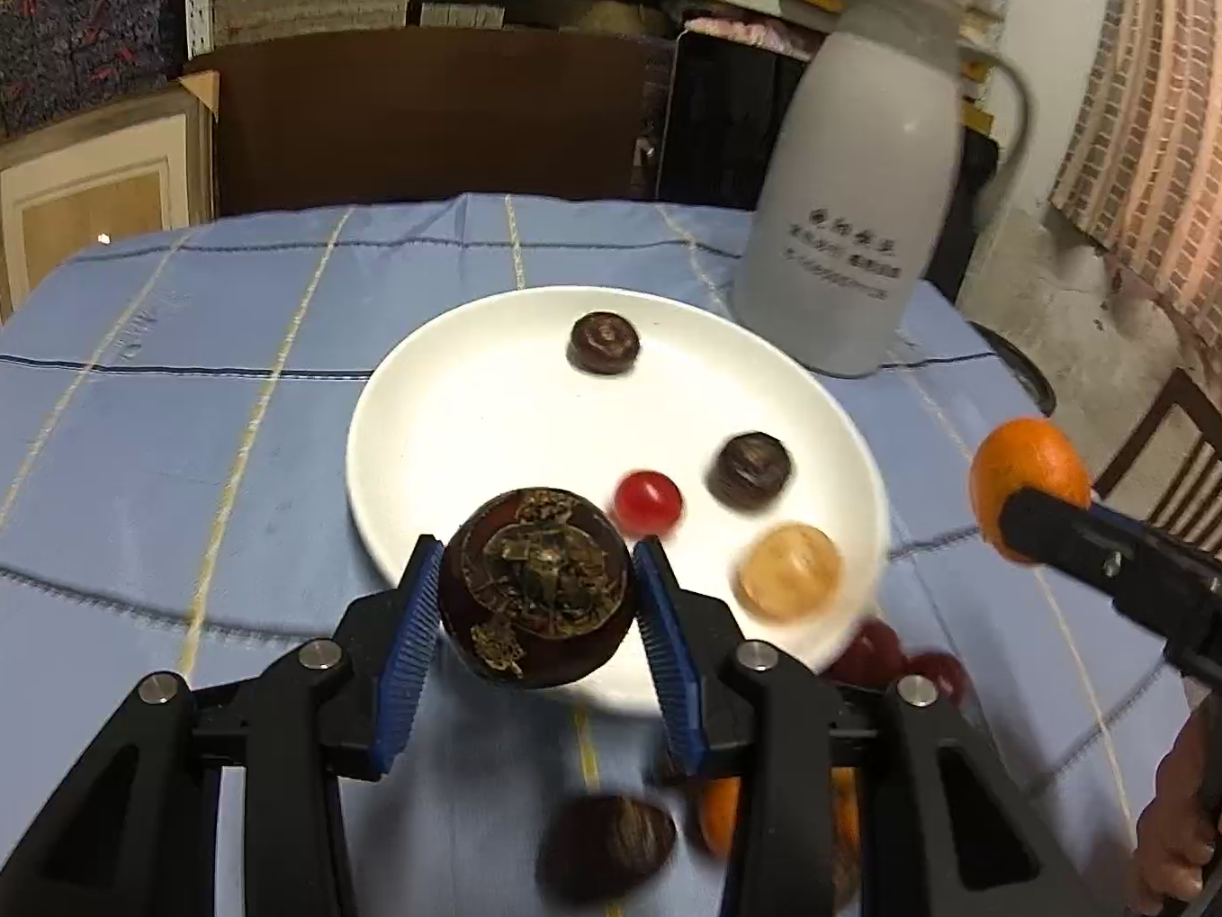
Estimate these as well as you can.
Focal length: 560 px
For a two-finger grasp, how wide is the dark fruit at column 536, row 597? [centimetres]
4.0 centimetres
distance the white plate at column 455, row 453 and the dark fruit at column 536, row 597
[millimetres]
174 millimetres
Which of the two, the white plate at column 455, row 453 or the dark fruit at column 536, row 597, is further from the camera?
the white plate
